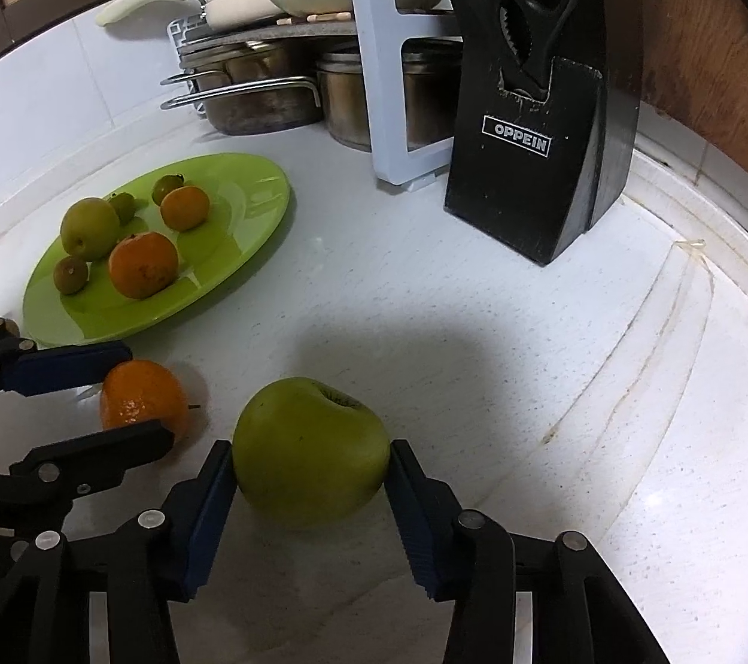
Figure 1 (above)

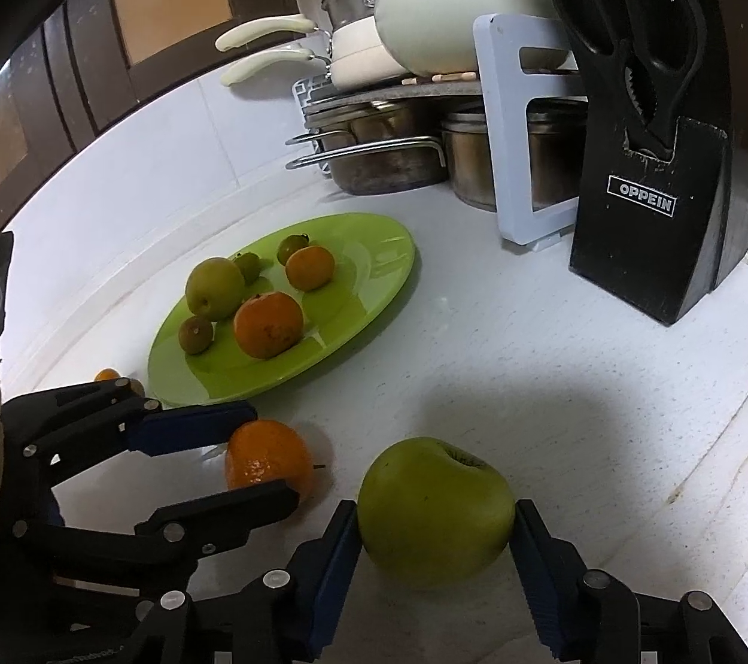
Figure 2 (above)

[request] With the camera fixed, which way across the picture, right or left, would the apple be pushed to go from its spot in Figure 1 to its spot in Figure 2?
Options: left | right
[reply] right
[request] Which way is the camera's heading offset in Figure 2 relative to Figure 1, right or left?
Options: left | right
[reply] left
